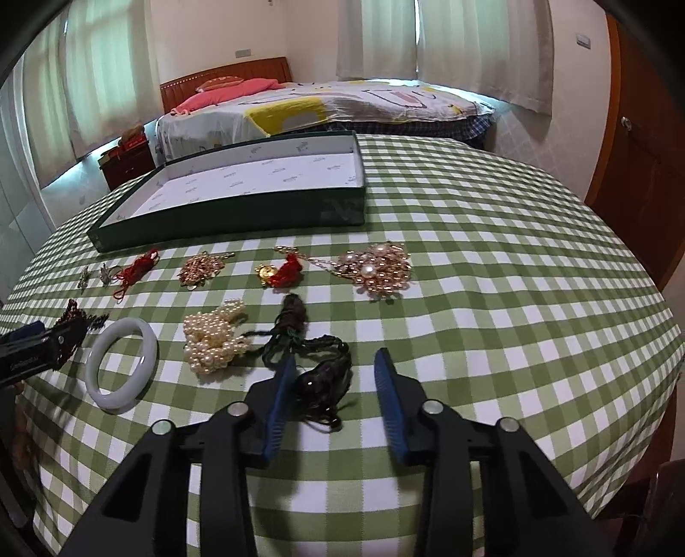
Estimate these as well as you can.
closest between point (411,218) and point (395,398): Point (395,398).
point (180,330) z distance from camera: 0.15 m.
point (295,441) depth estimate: 0.10 m.
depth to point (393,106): 0.72 m.
